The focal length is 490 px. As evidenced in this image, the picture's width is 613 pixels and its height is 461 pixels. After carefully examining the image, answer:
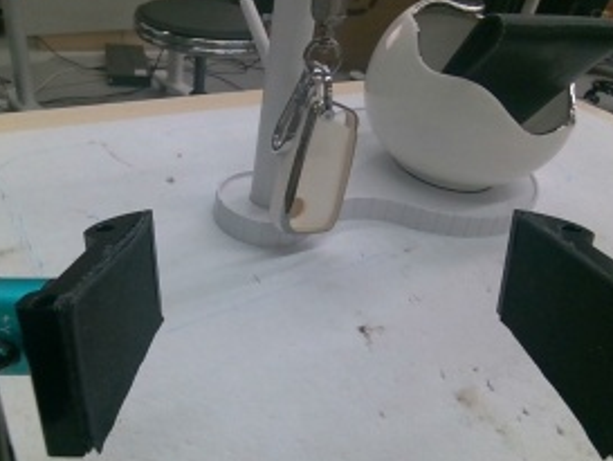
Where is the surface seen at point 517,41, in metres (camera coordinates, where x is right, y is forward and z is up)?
(0.106, 0.251, 0.095)

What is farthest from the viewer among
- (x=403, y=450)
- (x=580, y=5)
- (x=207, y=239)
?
(x=580, y=5)

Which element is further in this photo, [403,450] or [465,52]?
[465,52]

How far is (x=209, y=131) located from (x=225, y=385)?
0.754 ft

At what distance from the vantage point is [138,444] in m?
0.162

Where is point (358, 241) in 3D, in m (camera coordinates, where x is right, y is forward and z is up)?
(0.029, 0.284, -0.007)

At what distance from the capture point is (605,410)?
0.253ft

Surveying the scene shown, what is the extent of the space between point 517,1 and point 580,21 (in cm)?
277.3

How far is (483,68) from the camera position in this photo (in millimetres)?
261

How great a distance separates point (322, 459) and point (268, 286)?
9.0cm

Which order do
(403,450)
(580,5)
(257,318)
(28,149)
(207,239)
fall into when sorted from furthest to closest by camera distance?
(580,5) > (28,149) > (207,239) > (257,318) > (403,450)

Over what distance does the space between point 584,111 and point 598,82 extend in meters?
2.849

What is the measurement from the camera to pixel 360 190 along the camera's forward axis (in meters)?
0.306

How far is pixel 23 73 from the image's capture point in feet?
5.025

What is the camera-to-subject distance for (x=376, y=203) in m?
0.302

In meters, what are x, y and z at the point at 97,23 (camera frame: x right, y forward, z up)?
(-0.746, 1.709, 0.736)

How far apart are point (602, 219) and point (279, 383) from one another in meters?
0.292

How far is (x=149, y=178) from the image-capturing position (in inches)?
11.79

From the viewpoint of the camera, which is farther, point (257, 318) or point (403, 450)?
point (257, 318)

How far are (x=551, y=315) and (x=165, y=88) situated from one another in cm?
215.1

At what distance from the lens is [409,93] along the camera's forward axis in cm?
28.6

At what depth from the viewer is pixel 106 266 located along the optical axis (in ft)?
0.252

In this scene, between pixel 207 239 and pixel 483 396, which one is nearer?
pixel 483 396
